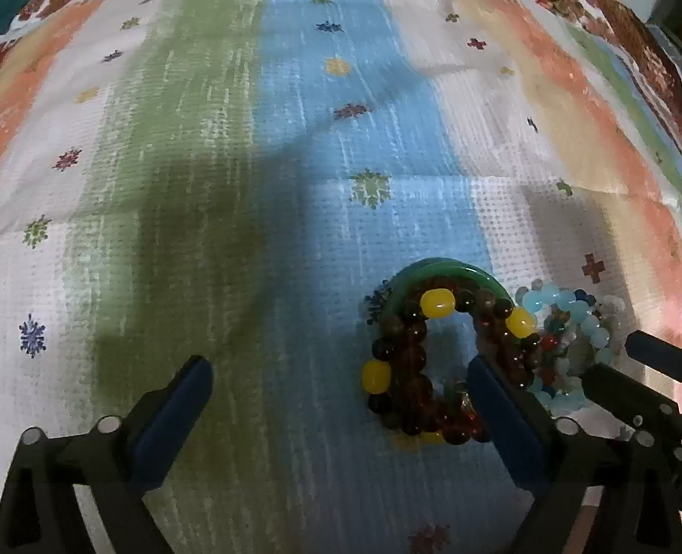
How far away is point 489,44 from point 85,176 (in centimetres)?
35.7

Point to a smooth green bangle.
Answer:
(444, 272)

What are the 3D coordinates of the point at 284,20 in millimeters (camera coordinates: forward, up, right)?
(205, 215, -48)

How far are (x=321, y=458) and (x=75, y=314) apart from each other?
13.2 cm

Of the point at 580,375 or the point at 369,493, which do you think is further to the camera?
the point at 580,375

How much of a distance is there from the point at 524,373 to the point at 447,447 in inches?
1.92

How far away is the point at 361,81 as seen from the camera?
187mm

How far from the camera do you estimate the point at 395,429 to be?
0.126 meters

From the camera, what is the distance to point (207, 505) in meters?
0.101

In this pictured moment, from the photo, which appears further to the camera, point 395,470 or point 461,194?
point 461,194

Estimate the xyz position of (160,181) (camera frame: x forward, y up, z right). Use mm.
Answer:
(145, 50, -95)

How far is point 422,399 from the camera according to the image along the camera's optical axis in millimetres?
118

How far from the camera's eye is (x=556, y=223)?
0.169 metres

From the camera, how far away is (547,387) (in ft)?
0.446

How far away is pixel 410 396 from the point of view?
4.68 inches

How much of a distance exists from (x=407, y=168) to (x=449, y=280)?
0.067m

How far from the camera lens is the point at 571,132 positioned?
208 millimetres
